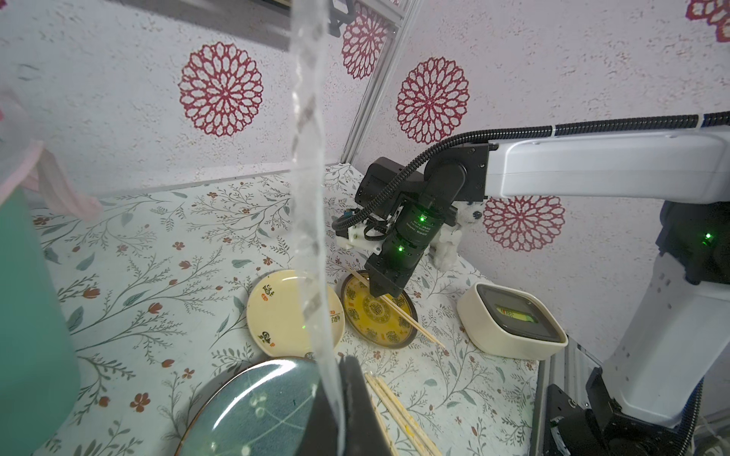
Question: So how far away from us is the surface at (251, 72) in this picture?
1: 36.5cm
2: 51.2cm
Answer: 2

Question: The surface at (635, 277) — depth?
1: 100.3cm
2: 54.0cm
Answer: 2

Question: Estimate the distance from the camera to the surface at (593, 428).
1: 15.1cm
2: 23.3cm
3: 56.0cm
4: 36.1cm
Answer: 4

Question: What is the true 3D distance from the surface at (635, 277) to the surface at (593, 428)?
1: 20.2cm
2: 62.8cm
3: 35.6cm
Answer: 3

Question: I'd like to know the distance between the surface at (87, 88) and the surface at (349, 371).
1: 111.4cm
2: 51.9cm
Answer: 2

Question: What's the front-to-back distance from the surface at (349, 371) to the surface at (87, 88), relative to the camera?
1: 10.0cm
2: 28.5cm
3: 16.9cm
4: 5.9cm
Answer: 2

